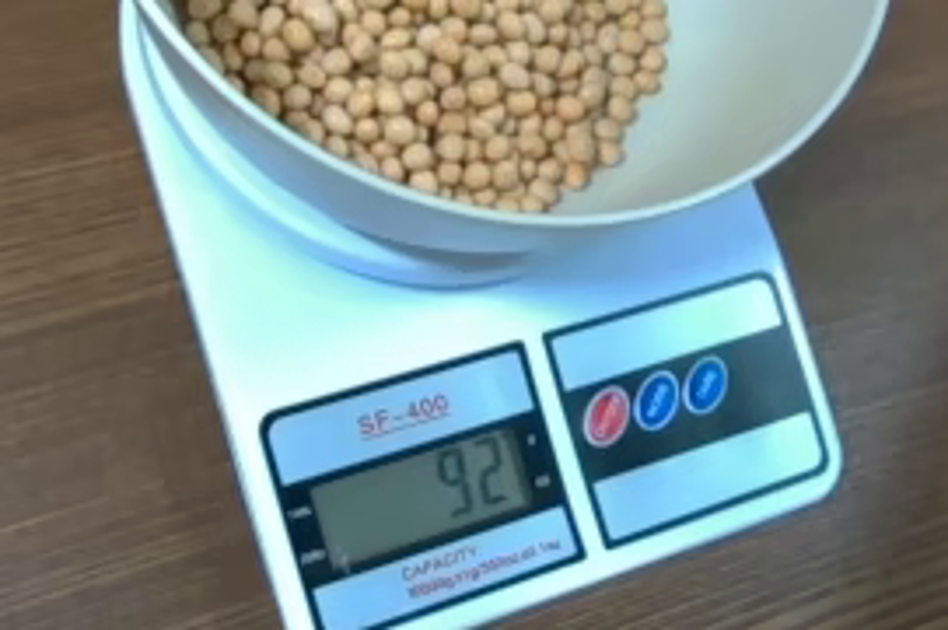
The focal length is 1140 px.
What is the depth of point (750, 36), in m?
0.266
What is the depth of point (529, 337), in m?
0.280
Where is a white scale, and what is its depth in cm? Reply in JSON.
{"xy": [508, 435], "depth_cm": 27.5}
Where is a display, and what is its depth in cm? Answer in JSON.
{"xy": [456, 488], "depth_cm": 27.0}
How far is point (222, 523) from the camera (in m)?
0.273
